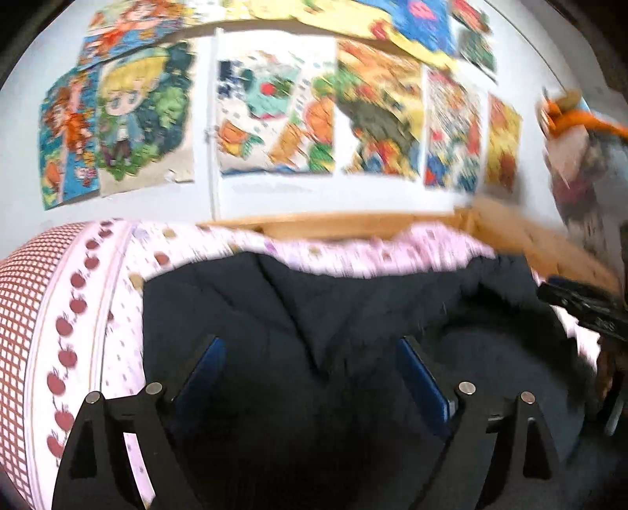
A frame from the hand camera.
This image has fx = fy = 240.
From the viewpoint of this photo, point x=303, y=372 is 0.16m away.
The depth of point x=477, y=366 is 0.15m.
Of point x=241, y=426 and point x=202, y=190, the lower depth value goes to point x=241, y=426.
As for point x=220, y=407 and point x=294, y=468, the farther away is point x=220, y=407.
